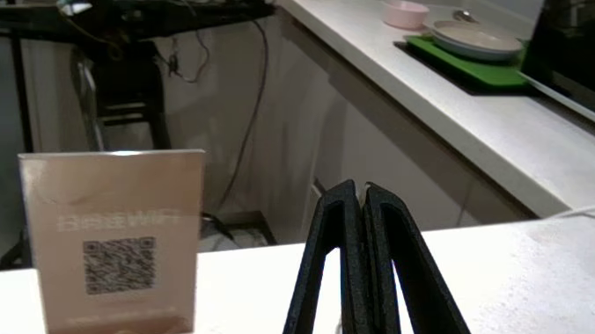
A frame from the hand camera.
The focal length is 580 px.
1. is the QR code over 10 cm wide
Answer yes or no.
no
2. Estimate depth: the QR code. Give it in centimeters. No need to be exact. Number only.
37
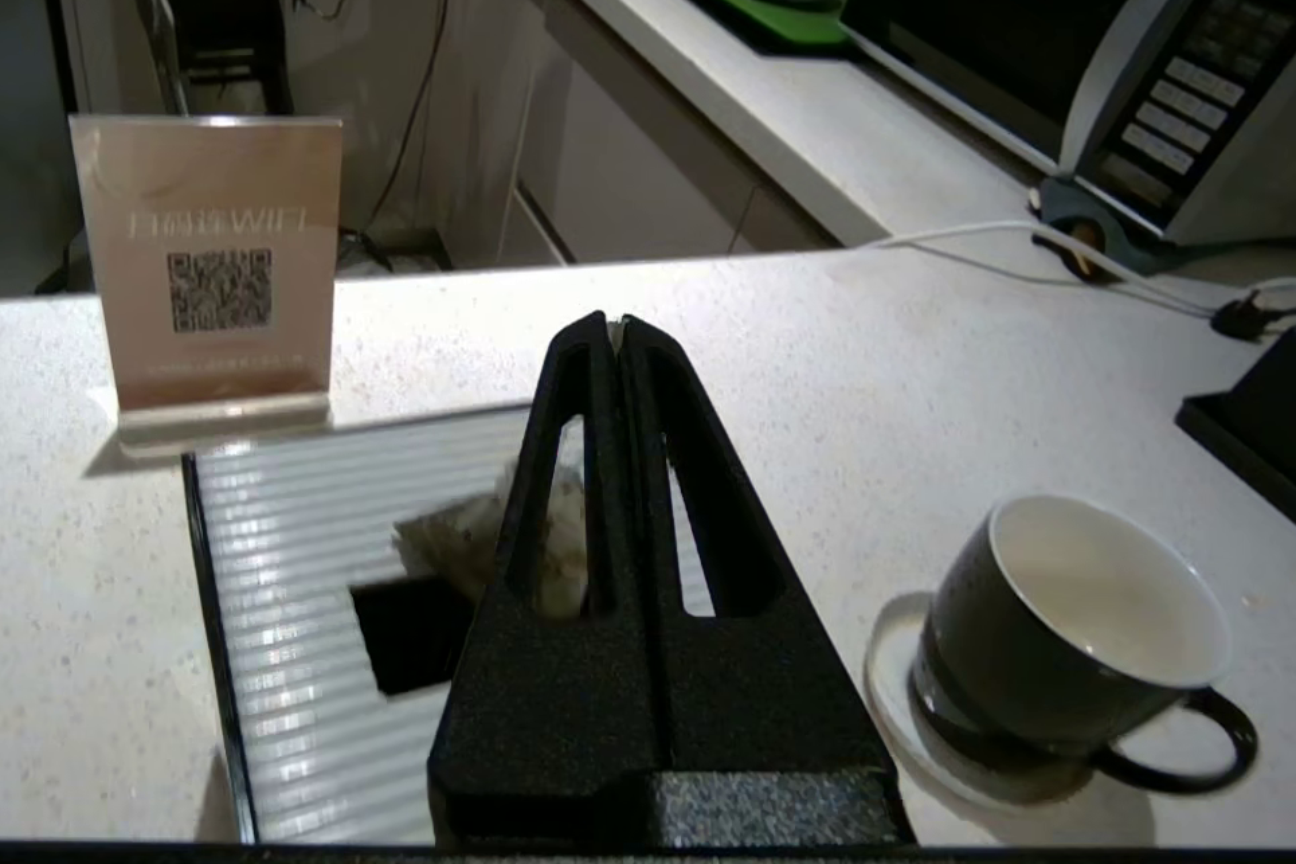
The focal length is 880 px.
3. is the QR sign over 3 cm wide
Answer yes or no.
yes
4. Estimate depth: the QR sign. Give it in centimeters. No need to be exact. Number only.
39
